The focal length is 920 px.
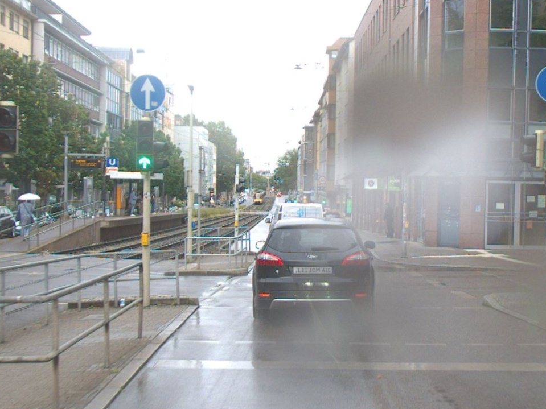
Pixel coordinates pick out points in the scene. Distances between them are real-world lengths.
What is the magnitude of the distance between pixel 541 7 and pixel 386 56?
15.6 meters

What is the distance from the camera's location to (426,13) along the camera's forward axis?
37766 mm

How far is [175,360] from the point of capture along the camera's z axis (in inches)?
386

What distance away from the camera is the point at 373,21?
58947 millimetres

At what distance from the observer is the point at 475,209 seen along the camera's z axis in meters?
34.5

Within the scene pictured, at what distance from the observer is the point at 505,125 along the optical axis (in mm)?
34512

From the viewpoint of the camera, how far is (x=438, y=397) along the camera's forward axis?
7.81 m

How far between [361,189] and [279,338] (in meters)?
54.9

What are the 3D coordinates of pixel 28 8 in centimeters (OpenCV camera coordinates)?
(-2020, -1550, 7710)

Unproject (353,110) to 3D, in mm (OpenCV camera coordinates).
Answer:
(6822, -7572, 77070)

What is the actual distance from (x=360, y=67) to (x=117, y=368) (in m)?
62.0

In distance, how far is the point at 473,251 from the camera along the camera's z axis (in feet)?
105

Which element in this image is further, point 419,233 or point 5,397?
point 419,233

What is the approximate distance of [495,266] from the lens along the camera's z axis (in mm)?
25507

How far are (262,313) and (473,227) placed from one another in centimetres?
2303

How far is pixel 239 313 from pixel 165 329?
8.03 feet

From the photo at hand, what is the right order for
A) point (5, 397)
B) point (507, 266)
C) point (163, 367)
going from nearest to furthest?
point (5, 397) → point (163, 367) → point (507, 266)

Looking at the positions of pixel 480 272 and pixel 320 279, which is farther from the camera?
pixel 480 272

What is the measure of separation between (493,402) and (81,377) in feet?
12.7

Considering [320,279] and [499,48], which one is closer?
[320,279]

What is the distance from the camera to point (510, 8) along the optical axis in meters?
37.1

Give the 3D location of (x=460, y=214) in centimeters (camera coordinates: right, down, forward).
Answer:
(718, 38, 3481)

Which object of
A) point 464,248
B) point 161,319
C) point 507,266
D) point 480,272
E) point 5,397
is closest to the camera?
point 5,397
